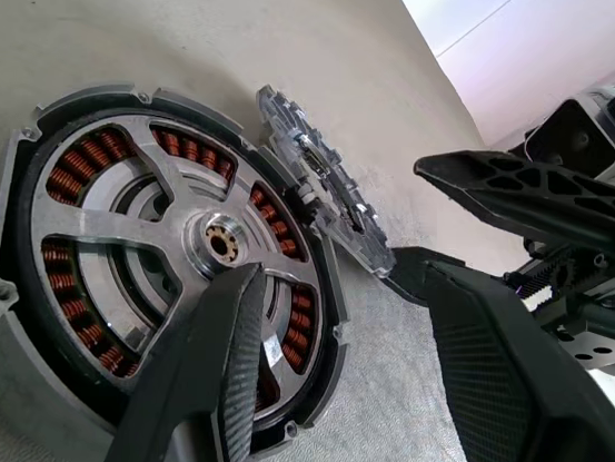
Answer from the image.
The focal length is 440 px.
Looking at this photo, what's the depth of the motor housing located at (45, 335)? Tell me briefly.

It's about 0.076 m away.

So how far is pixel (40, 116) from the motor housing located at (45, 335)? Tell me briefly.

Somewhere around 0.050 m.

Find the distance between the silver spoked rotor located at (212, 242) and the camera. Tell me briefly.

It's 0.117 m away.

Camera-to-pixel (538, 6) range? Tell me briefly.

0.933 m, roughly.

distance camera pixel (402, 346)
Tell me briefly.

The depth is 0.199 m.

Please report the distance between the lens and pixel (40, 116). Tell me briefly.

The camera is 0.096 m from pixel (40, 116).

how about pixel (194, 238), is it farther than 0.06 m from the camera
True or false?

True.

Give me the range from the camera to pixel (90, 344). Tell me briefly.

About 0.082 m from the camera.

